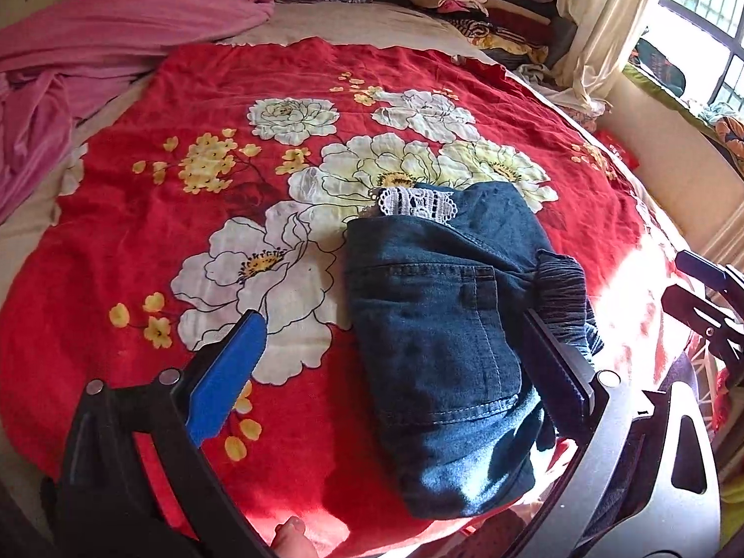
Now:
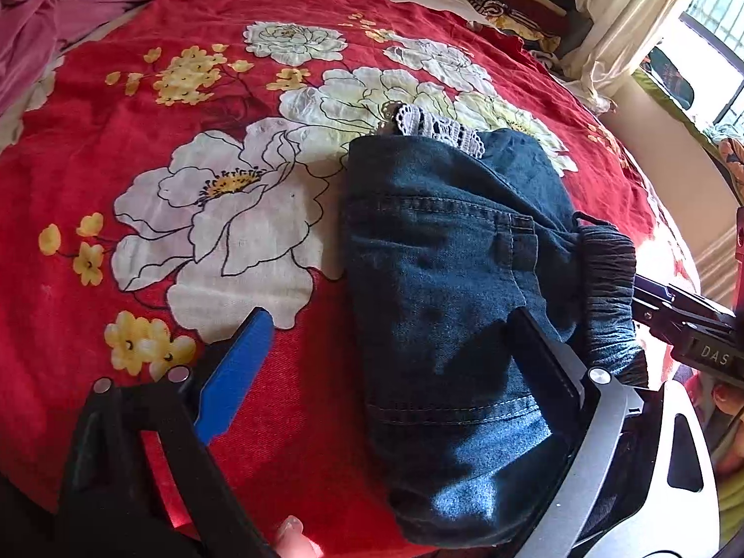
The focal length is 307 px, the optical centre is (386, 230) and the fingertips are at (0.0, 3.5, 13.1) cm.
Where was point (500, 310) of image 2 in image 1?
[464, 341]
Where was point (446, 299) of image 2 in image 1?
[421, 338]
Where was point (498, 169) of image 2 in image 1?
[472, 223]
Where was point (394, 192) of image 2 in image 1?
[381, 264]
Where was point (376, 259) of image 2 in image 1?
[371, 314]
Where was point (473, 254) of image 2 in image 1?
[444, 303]
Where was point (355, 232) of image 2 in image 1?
[356, 296]
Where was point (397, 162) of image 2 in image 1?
[381, 240]
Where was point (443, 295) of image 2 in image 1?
[418, 335]
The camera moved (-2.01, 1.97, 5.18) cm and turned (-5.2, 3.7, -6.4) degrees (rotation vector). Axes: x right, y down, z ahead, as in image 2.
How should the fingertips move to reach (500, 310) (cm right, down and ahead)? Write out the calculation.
Same point in image 1: (464, 341)
Lens distortion: small
Corrected for the turn = (464, 341) rotated by (5.2, -3.7, 6.4) degrees = (431, 316)
Shift in x = 431 - 500 = -69 px
Pixels from centre = 431 - 386 = 45 px
Depth = (focal length · move right - pixels from centre · move ahead) / shift = (307 · (-2.01) - 45 · 5.18) / (-69) = (-617.07 - 233.1) / (-69) = -850.17 / (-69) = 12.3 cm
Right of the camera ≈ 4.9 cm
Down from the camera ≈ 3.4 cm
Offset = (right, down, depth) - fingertips = (4.9, 3.4, 12.3) - (0.0, 3.5, 13.1) = (4.9, -0.1, -0.8) cm
Between the fingers? maybe
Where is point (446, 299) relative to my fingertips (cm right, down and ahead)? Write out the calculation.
Same point in image 1: (421, 338)
Lens distortion: small
Corrected for the turn = (421, 338) rotated by (5.2, -3.7, 6.4) degrees = (390, 309)
Shift in x = 390 - 446 = -56 px
Pixels from centre = 390 - 386 = 4 px
Depth = (focal length · move right - pixels from centre · move ahead) / shift = (307 · (-2.01) - 4 · 5.18) / (-56) = (-617.07 - 20.72) / (-56) = -637.79 / (-56) = 11.4 cm
Right of the camera = (x - centre x) · depth / focal length = (446 - 386) · 11.4 / 307 = 2.2 cm
Down from the camera = (y - centre y) · depth / focal length = (299 - 230) · 11.4 / 307 = 2.6 cm
Offset = (right, down, depth) - fingertips = (2.2, 2.6, 11.4) - (0.0, 3.5, 13.1) = (2.2, -0.9, -1.7) cm
Between the fingers? maybe
